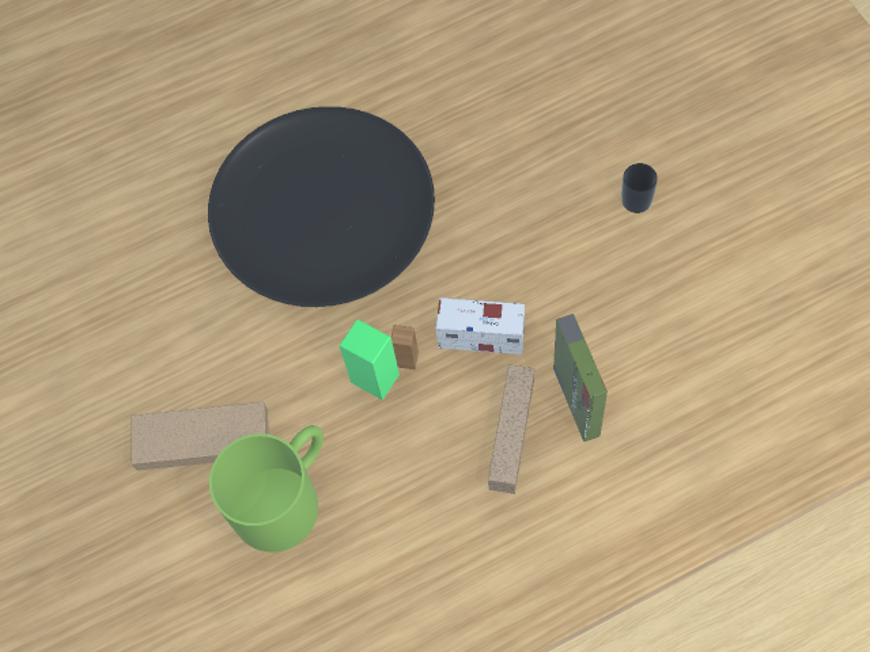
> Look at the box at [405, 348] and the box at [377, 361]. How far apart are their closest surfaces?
0.2 inches
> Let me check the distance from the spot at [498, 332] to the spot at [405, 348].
3.3 inches
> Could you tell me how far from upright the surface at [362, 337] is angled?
90°
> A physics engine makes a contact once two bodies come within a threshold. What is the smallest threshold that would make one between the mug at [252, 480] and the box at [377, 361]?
2.5 inches
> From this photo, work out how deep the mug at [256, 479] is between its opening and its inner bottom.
3.4 inches
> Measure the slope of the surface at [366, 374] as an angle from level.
90°
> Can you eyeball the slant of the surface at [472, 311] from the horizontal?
0°
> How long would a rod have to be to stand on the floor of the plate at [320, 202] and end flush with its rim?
0.7 inches
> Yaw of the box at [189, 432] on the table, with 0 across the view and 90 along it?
5°
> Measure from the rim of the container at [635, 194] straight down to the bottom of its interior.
1.5 inches
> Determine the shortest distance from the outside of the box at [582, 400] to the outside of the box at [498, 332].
1.3 inches
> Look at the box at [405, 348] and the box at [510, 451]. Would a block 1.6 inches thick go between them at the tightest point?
Yes
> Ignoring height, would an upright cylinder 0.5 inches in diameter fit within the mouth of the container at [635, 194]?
Yes
